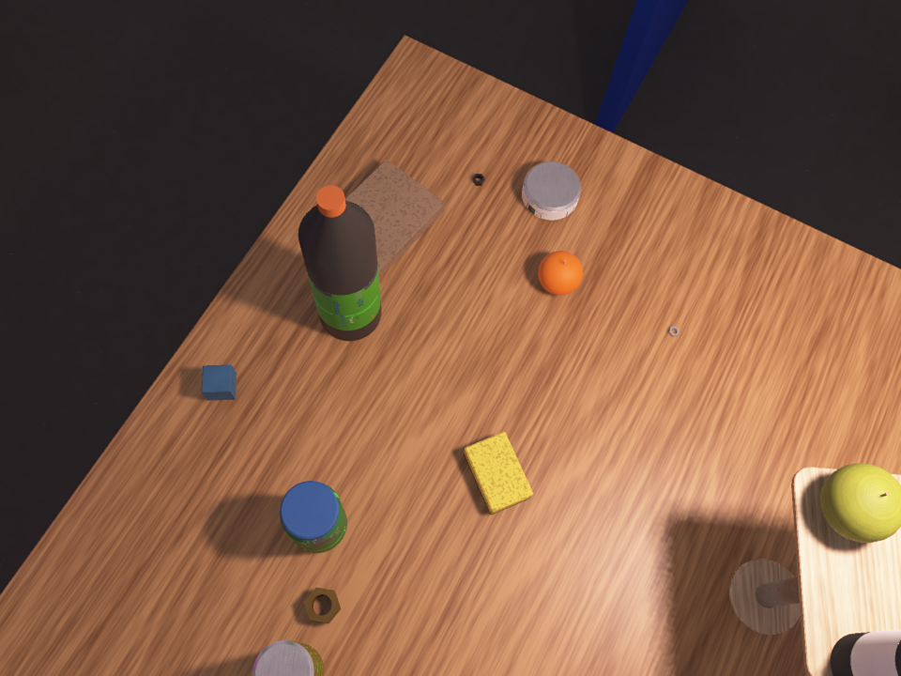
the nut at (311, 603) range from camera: 40 inches
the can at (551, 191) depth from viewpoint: 48 inches
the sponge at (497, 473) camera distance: 43 inches
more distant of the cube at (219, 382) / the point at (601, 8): the point at (601, 8)
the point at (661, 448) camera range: 45 inches
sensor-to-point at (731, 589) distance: 42 inches
